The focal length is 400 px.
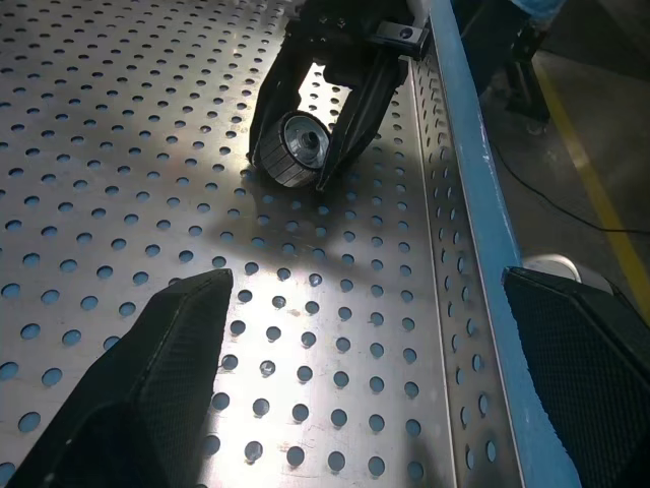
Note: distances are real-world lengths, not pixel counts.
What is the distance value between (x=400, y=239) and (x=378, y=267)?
0.077 feet

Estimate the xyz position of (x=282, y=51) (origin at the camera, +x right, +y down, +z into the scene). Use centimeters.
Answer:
(-2.3, -10.7, 21.6)

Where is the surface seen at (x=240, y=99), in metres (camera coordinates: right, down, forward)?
(-0.056, -0.097, 0.260)

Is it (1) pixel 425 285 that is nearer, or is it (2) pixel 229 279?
(2) pixel 229 279

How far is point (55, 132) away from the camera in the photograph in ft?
0.691

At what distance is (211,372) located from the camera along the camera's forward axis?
8.7 centimetres

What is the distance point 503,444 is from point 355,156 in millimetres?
144

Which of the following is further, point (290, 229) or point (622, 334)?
point (290, 229)

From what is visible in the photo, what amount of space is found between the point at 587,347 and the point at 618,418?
1.2 centimetres

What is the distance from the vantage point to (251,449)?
139mm

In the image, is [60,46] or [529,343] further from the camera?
[60,46]

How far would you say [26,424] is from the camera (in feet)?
0.433

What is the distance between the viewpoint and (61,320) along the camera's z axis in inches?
6.05

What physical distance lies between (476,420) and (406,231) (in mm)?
102

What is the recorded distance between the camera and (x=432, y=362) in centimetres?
17.2

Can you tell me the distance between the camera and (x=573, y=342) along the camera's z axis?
0.074m

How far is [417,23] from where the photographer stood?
8.00 inches
